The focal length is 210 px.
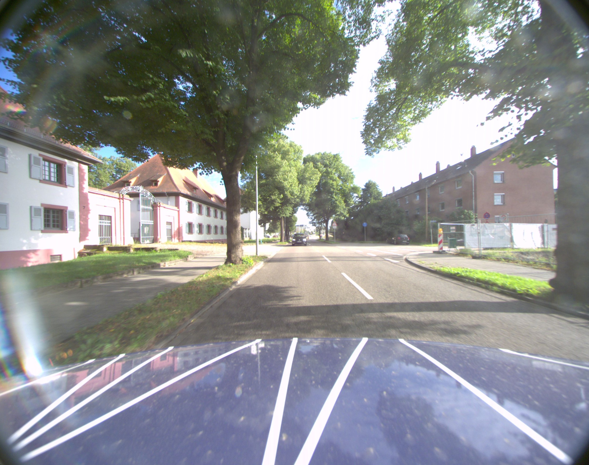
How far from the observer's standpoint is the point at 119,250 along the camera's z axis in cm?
1442

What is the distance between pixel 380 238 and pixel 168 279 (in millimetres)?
29929

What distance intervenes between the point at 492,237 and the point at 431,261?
929cm

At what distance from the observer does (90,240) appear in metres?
15.2

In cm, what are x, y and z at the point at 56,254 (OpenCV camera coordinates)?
(-1480, 120, 1279)

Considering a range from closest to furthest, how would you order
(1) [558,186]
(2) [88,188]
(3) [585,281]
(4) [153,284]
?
1. (3) [585,281]
2. (1) [558,186]
3. (4) [153,284]
4. (2) [88,188]

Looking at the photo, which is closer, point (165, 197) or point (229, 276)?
point (229, 276)

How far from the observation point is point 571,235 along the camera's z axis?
4043 mm

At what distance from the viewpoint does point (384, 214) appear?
1257 inches

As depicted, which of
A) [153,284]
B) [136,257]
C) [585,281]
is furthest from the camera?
[136,257]

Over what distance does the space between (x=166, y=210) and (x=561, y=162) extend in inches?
1121

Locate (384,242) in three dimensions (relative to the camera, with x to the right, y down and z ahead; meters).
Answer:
(12.95, 1.07, 30.19)

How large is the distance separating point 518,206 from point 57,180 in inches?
1761

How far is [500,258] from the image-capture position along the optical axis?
9320 millimetres

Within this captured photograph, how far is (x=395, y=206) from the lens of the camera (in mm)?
31613

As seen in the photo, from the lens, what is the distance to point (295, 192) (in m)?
28.4

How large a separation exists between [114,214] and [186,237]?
10.7 metres

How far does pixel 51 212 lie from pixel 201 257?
35.9 ft

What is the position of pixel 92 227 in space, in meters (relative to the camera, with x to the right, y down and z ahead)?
(-15.11, -0.52, 15.40)

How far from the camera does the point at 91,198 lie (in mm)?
15372

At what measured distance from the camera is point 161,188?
26.4 metres

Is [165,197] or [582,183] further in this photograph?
[165,197]

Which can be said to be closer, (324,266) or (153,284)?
(153,284)
